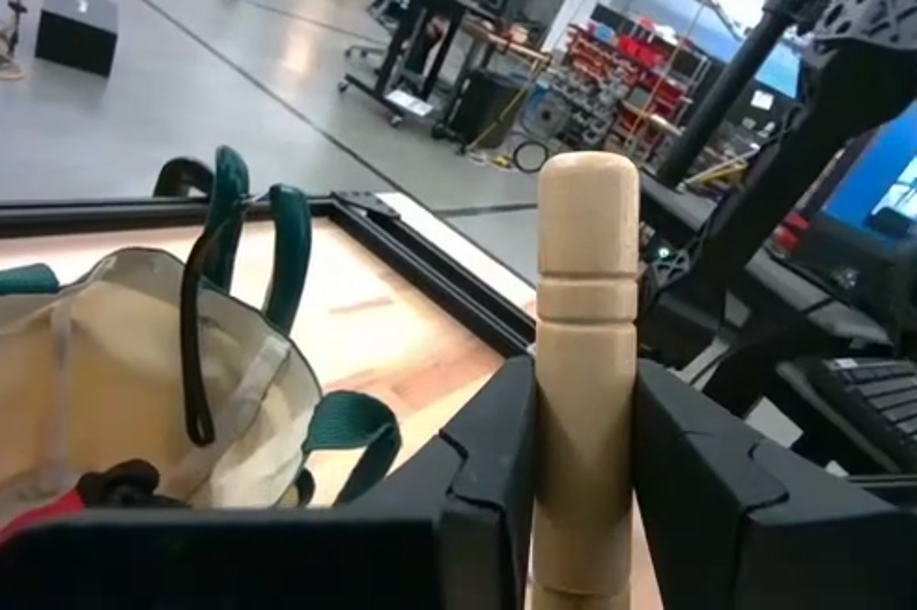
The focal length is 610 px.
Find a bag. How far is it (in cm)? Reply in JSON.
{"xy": [116, 368], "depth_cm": 25.3}
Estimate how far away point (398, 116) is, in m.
4.318
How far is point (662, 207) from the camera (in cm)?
96.0
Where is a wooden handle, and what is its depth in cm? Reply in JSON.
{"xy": [589, 189], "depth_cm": 9.6}
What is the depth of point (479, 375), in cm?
55.5
